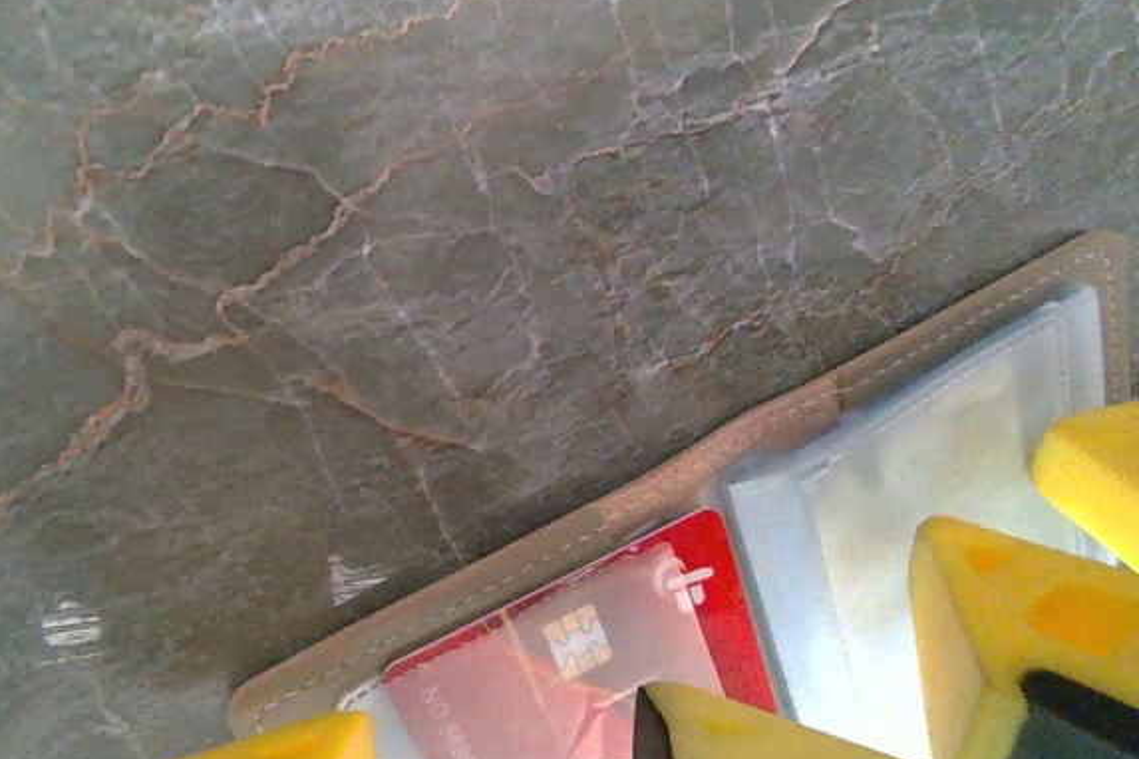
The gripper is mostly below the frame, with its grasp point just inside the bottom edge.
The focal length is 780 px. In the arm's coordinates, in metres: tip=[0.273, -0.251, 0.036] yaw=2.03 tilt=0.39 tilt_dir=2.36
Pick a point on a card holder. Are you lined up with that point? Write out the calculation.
Card holder: pixel (332, 670)
Where the gripper would land: (456, 642)
Error right in the picture ≈ -0.017 m
Error up in the picture ≈ -0.003 m
Picture right, in the arm's axes = (cos(yaw), sin(yaw)) = (cos(2.03), sin(2.03)) = (-0.443, 0.896)
Picture up, in the arm's axes = (-sin(yaw), cos(yaw)) = (-0.896, -0.443)
Move = error right × picture right + error up × picture up = -0.017 × (-0.443, 0.896) + (-0.003) × (-0.896, -0.443) = (0.010, -0.014) m
Goal = tip + move = (0.273, -0.251) + (0.010, -0.014) = (0.283, -0.265) m
Distance to move = √(0.010² + (-0.014)²) = 0.017 m
Lined up (within 0.02 m)? 0.017 < 0.02, so yes
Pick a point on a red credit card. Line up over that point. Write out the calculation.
Red credit card: pixel (513, 706)
Where the gripper would land: (456, 642)
Error right in the picture ≈ 0.008 m
Error up in the picture ≈ -0.012 m
Picture right, in the arm's axes = (cos(yaw), sin(yaw)) = (cos(2.03), sin(2.03)) = (-0.443, 0.896)
Picture up, in the arm's axes = (-sin(yaw), cos(yaw)) = (-0.896, -0.443)
Move = error right × picture right + error up × picture up = 0.008 × (-0.443, 0.896) + (-0.012) × (-0.896, -0.443) = (0.007, 0.012) m
Goal = tip + move = (0.273, -0.251) + (0.007, 0.012) = (0.280, -0.239) m
Distance to move = √(0.007² + 0.012²) = 0.014 m
Lined up before moving (within 0.02 m)? 0.014 < 0.02, so yes
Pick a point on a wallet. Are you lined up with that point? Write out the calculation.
Wallet: pixel (817, 477)
Where the gripper would land: (456, 642)
Error right in the picture ≈ 0.059 m
Error up in the picture ≈ 0.017 m
Picture right, in the arm's axes = (cos(yaw), sin(yaw)) = (cos(2.03), sin(2.03)) = (-0.443, 0.896)
Picture up, in the arm's axes = (-sin(yaw), cos(yaw)) = (-0.896, -0.443)
Move = error right × picture right + error up × picture up = 0.059 × (-0.443, 0.896) + 0.017 × (-0.896, -0.443) = (-0.041, 0.045) m
Goal = tip + move = (0.273, -0.251) + (-0.041, 0.045) = (0.232, -0.206) m
Distance to move = √((-0.041)² + 0.045²) = 0.061 m
Lined up (within 0.02 m)? 0.061 ≥ 0.02, so no
